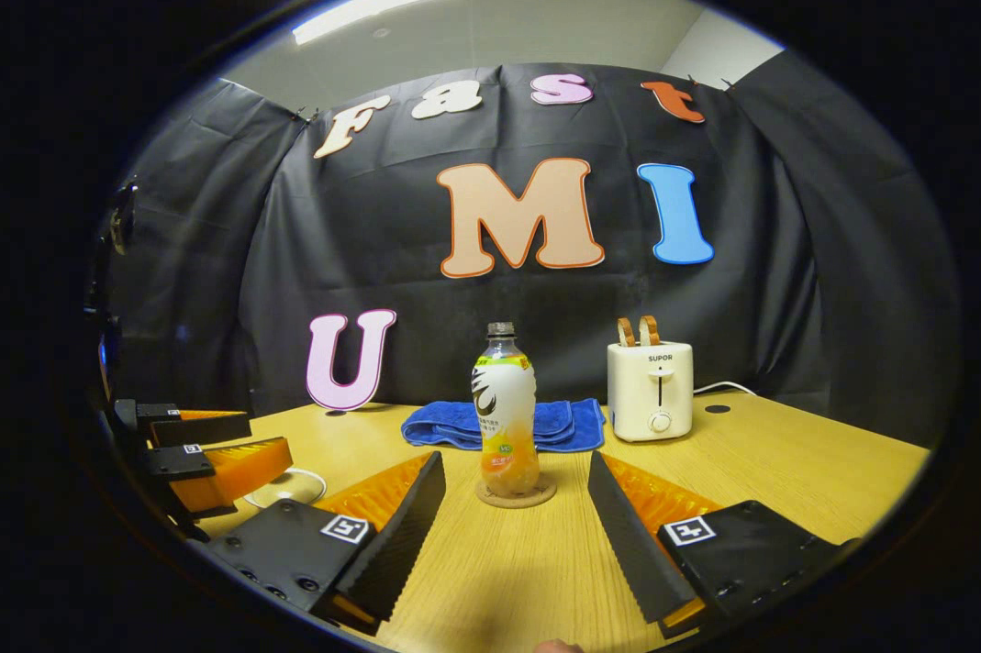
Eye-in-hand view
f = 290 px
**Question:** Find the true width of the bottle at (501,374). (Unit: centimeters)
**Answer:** Approximately 5.6 cm

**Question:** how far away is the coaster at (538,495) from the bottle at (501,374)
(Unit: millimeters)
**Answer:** Approximately 170 mm

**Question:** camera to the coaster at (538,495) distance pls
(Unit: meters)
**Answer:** Approximately 0.282 m

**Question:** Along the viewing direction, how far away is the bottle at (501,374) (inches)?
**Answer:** Approximately 10.5 in

